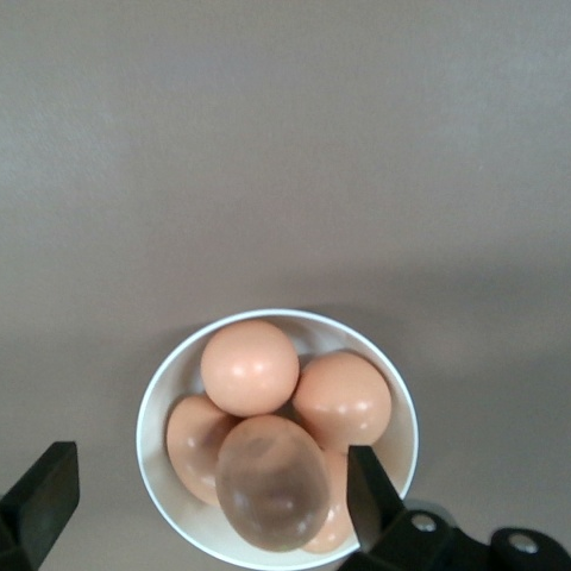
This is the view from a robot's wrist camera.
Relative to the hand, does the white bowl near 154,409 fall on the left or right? left
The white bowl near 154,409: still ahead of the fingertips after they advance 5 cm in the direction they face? no
